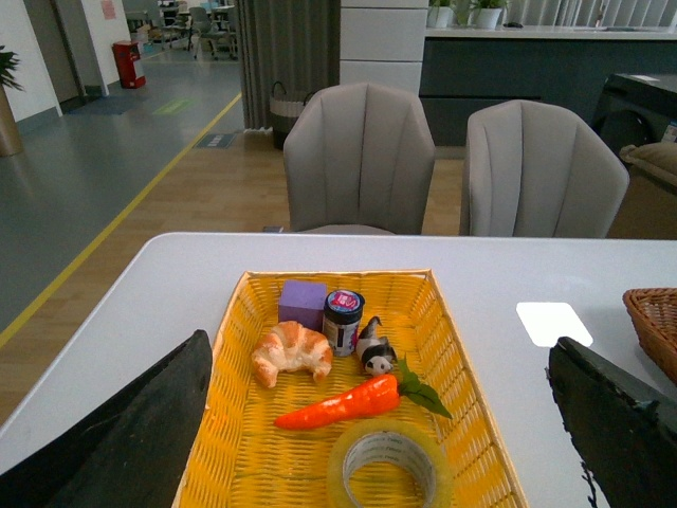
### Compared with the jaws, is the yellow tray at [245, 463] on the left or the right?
left

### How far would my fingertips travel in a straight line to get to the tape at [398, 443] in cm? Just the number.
34.5

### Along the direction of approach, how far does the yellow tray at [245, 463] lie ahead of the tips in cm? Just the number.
18.3

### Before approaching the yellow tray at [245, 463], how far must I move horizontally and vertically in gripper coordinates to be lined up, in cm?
10.0 left and 31.4 down

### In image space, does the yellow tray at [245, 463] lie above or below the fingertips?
below

